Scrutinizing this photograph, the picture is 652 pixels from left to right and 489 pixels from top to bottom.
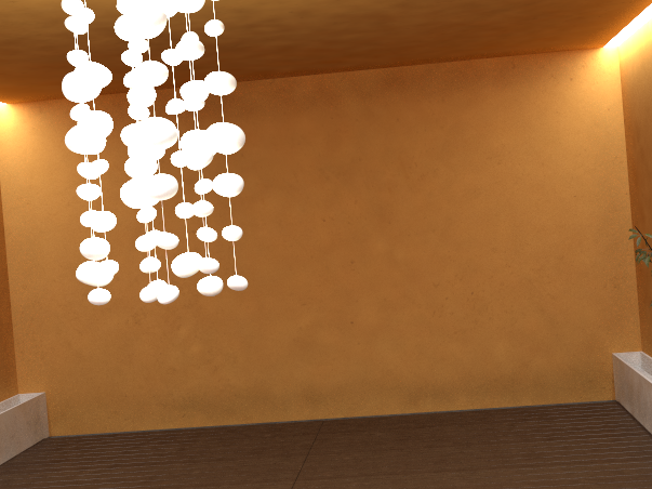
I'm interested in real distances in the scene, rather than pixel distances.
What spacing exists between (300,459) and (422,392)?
168cm

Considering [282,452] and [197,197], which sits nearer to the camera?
[282,452]

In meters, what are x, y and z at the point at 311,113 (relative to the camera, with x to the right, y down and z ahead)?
(-0.12, -1.15, 8.34)

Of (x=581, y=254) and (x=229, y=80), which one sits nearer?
(x=229, y=80)

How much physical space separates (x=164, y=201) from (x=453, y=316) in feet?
8.94

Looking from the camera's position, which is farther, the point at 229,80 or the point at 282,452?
the point at 282,452

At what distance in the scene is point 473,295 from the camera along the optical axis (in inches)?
325

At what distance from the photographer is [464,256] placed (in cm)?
826

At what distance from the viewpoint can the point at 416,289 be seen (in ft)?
27.2

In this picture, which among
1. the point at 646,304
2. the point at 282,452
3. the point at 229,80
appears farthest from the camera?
the point at 646,304

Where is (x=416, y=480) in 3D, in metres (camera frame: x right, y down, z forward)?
(0.59, 1.52, 6.21)

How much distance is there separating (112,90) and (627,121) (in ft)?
14.4

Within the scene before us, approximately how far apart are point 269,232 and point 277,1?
3241 mm

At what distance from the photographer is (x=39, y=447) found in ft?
26.9

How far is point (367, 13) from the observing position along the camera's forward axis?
5.96m

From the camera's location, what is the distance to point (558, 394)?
323 inches

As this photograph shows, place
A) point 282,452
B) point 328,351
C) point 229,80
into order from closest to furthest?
point 229,80
point 282,452
point 328,351

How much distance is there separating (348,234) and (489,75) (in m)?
1.82

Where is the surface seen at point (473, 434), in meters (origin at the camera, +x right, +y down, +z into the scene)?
(1.12, 1.45, 7.33)

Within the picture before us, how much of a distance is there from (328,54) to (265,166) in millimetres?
1415

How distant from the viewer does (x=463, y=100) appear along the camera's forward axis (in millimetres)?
8206

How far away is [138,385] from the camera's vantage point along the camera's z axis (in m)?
8.59

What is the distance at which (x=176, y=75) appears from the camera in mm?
7757
